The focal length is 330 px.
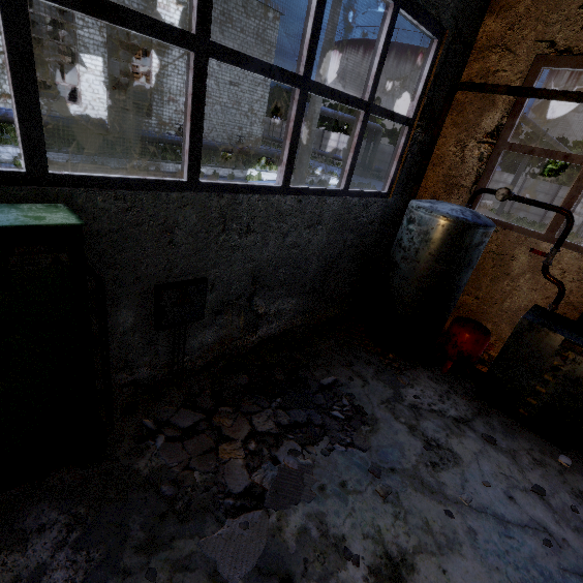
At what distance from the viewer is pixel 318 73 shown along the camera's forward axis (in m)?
10.7

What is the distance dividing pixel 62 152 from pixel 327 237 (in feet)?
56.3

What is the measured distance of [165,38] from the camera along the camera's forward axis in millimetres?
2732

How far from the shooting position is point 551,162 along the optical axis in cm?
3640

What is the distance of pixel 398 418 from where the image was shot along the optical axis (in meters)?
4.84

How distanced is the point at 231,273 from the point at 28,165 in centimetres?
228

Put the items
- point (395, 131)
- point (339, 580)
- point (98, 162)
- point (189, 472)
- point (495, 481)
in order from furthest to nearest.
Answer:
point (395, 131)
point (98, 162)
point (495, 481)
point (189, 472)
point (339, 580)

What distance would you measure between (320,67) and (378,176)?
3125cm

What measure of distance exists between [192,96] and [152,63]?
1014 inches

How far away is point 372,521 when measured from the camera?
11.1 ft

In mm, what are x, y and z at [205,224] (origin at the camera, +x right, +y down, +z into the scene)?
(-966, -734, 3708)

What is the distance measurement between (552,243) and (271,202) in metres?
4.70

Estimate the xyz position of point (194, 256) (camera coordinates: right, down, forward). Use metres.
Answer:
(-1.11, -0.39, 3.80)

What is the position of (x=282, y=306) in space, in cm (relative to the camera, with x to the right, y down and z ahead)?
(-15, 26, 541)

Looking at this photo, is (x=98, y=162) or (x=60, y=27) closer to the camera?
(x=98, y=162)

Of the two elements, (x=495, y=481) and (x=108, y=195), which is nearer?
(x=108, y=195)

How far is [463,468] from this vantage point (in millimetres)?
4263

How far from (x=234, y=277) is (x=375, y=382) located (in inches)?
117

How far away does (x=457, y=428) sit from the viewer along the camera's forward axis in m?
4.91

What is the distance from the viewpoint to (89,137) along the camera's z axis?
21.6 meters

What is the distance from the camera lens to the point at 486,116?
229 inches

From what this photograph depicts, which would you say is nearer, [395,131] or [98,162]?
[98,162]

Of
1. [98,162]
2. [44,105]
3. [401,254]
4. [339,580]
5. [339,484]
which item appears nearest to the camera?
[339,580]
